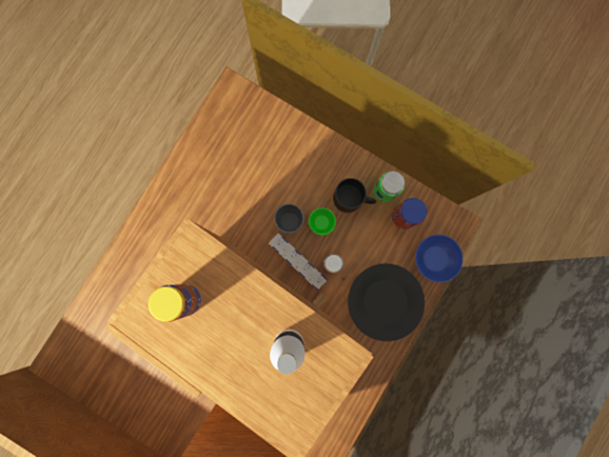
Distance from the plate near (386, 302) to the bottle near (287, 351)? 0.70 m
Determine whether the bottle near (287, 351) is positioned farther from the camera than the plate near (386, 302). (Y/N) N
Along the viewing direction, how far away is the cup near (288, 218)? 1.45 m
The can near (332, 264) is how far from the camera? 1.31 m
